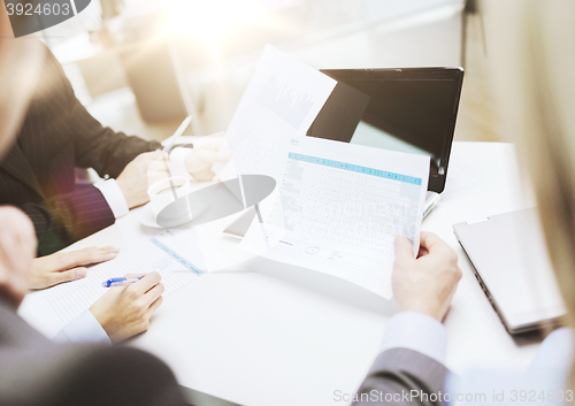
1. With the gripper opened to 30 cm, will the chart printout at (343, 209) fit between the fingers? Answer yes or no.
yes
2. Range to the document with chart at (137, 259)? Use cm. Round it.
roughly 69 cm
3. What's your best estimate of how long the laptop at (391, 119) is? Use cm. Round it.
roughly 43 cm
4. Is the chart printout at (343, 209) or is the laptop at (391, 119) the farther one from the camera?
the laptop
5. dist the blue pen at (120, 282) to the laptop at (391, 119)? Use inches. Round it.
roughly 19 in
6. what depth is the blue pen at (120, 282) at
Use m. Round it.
roughly 0.63 m
